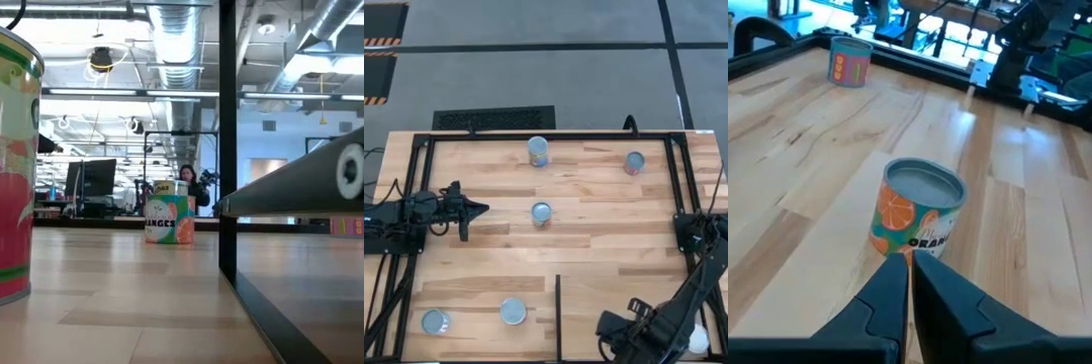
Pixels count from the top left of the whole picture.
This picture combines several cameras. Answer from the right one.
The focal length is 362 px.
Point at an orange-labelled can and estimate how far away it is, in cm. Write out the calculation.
Pixel: (917, 217)
Opposite edges: (876, 201), (955, 220)
Size in pixels = sqrt((955 - 876)^2 + (220 - 201)^2) = 81 px
Physical size ≈ 5.9 cm
Distance from the camera = focal length * physical size / size in pixels = 362 * 5.9 / 81 = 26.4 cm
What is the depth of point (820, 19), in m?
4.282
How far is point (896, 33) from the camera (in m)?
2.652
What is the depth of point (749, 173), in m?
0.332
